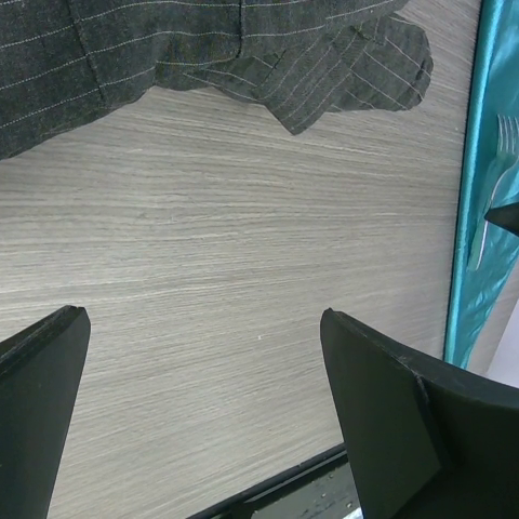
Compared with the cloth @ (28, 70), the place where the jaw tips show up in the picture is lower.
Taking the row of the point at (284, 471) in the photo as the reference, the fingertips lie above it.
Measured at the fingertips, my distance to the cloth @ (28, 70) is 10.4 cm.
